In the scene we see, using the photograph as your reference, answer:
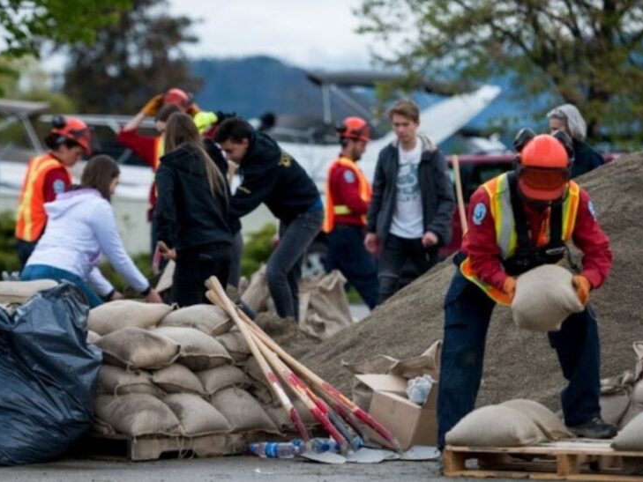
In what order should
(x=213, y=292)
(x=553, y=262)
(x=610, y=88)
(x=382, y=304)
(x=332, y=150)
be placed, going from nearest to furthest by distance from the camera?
(x=553, y=262), (x=213, y=292), (x=382, y=304), (x=610, y=88), (x=332, y=150)

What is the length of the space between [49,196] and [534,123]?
1801cm

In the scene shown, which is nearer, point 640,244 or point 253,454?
point 253,454

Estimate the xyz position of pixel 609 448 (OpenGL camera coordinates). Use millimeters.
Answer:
(1250, -905, -12262)

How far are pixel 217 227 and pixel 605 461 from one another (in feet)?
18.1

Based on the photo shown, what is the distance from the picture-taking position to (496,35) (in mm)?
37308

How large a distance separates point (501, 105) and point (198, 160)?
2501 cm

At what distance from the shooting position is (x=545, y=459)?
12.9 metres

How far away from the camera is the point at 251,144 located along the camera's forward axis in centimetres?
1872

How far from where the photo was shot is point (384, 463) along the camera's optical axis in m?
13.7

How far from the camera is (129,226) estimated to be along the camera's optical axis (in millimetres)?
40755

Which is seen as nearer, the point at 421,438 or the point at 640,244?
the point at 421,438

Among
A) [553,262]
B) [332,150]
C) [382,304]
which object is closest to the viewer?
[553,262]

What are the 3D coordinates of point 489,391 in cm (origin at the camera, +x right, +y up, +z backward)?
(91, -82, -1528)

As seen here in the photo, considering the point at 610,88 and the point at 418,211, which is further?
the point at 610,88

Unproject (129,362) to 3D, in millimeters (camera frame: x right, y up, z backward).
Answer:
(-951, -602, -13940)

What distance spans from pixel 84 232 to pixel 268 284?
3251 millimetres

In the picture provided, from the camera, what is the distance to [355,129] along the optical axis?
933 inches

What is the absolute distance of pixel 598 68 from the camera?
36001mm

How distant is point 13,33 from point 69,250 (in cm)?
1715

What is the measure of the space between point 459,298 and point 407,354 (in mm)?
3211

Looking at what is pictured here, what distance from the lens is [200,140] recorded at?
17.4m

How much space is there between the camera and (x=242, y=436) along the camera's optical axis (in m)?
14.3
